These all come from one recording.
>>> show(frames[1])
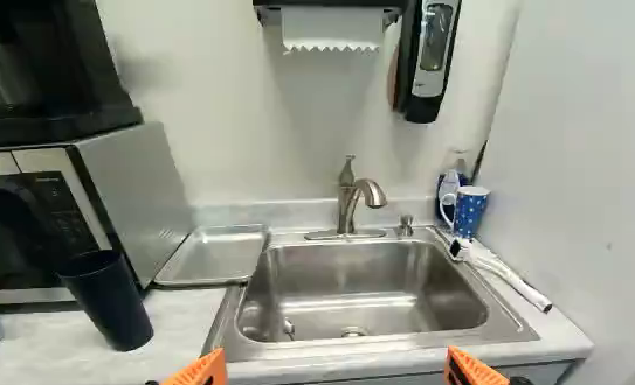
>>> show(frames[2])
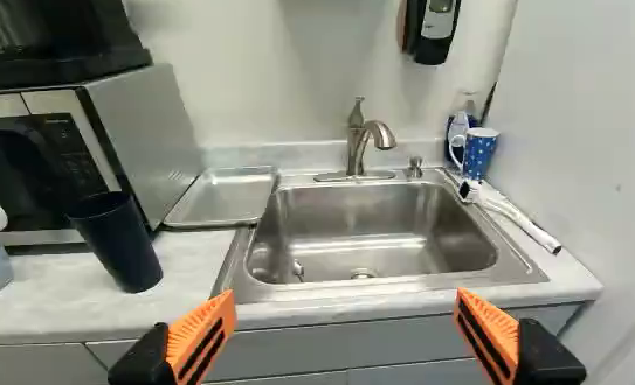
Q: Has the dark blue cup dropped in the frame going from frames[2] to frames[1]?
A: yes
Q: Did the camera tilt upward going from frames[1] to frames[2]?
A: no
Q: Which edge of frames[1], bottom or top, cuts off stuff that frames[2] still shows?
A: bottom
